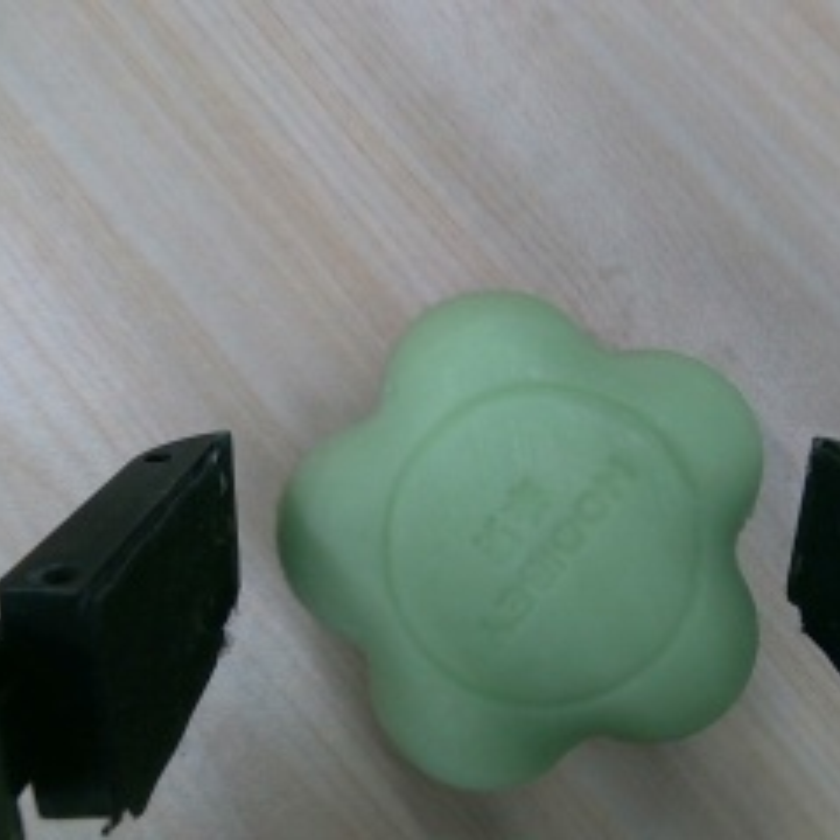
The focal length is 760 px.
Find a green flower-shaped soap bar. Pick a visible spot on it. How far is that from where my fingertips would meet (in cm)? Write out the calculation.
Where the fingertips would meet: at (500, 463), depth ≈ 11.2 cm
Green flower-shaped soap bar: at (516, 516), depth ≈ 9.1 cm
Forward = object depth − fingertip depth = 9.1 − 11.2 = -2.1 cm
Right of the fingertips ≈ 0.0 cm
Down from the fingertips ≈ 0.5 cm
Straight-line distance = √(forward² + right² + down²) = √((-2.1)² + 0.0² + 0.5²) = 2.2 cm
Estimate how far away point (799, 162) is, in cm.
13.1
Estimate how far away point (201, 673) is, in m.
0.08
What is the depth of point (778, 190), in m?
0.13
